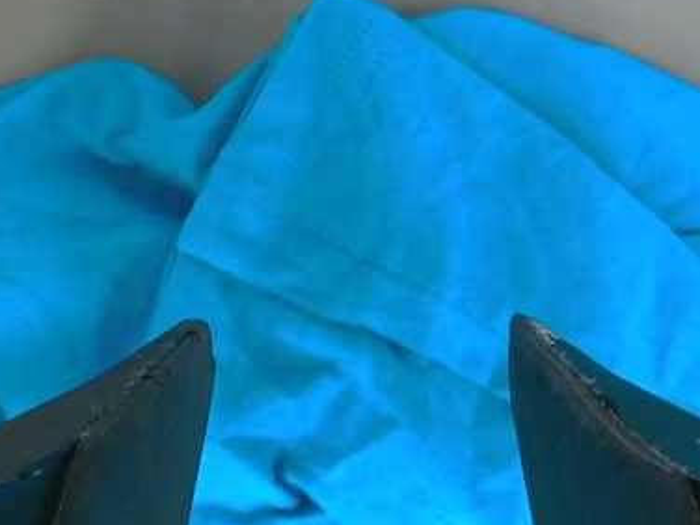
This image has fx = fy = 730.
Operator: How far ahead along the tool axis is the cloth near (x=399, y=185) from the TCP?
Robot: The cloth near (x=399, y=185) is 0.039 meters ahead.
